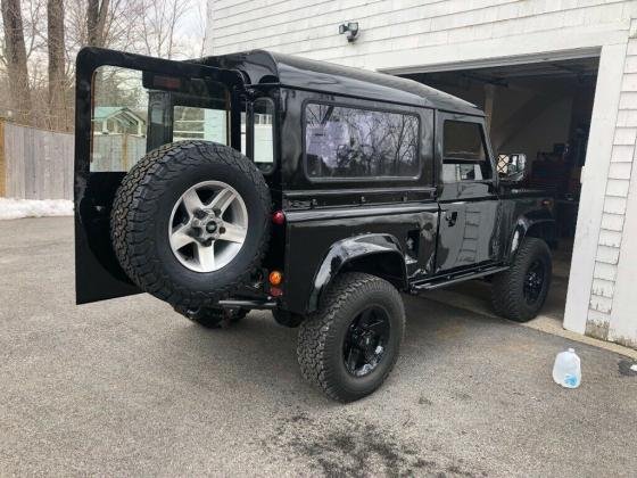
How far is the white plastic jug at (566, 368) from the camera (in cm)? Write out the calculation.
Edges: (568, 348), (568, 388)
Real size ≈ 30.3 cm
Size in the image = 388 - 348 = 40 px
Focal length ≈ 520 px
Depth = focal length * real size / size in the image = 520 * 30.3 / 40 = 393.9 cm
